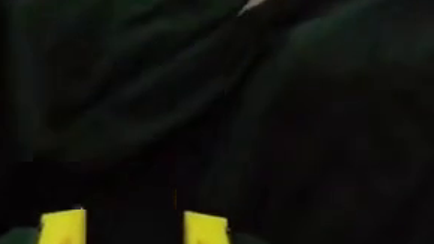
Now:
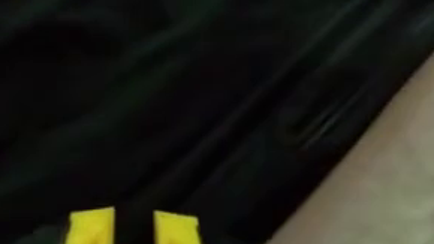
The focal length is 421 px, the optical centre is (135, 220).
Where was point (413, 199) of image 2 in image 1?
out of view
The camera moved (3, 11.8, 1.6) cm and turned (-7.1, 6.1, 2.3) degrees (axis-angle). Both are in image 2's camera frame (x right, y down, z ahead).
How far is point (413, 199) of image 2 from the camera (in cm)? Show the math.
Match in image 1: out of view, so can't triangulate
Depth ≈ 25.3 cm
